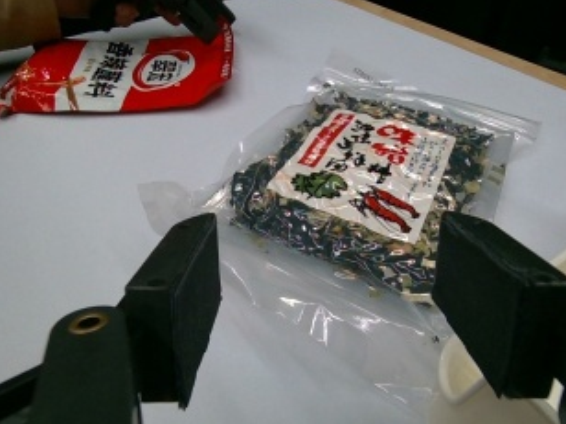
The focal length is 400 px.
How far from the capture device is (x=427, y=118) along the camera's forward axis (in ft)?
1.05

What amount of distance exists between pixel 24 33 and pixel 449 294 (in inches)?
19.23

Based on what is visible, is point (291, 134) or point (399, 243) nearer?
point (399, 243)

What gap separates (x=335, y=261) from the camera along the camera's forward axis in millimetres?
224

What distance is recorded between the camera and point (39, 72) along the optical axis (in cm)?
38.2

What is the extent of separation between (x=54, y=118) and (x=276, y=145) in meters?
0.21

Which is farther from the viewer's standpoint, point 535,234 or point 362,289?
point 535,234

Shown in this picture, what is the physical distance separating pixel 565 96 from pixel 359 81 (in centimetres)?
19.5

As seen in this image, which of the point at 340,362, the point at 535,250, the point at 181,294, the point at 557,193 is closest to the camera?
the point at 181,294

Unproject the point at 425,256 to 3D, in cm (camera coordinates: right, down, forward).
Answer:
(8.0, 2.5, 22.2)

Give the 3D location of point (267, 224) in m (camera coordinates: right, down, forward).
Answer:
(-0.009, 0.008, 0.243)

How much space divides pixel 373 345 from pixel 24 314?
18.7 cm

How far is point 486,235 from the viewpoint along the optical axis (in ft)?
0.28

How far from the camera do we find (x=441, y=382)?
13.1cm

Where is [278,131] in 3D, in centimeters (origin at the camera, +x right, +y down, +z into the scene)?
(-0.3, -6.3, 31.1)

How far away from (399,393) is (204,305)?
134 mm

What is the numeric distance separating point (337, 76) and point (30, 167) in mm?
272

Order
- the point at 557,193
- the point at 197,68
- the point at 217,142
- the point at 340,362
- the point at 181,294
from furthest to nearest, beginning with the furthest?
1. the point at 197,68
2. the point at 217,142
3. the point at 557,193
4. the point at 340,362
5. the point at 181,294

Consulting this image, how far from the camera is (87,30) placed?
485mm

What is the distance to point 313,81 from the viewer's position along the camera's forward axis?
14.61 inches

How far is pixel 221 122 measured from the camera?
0.35m

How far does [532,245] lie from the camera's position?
24.0 cm
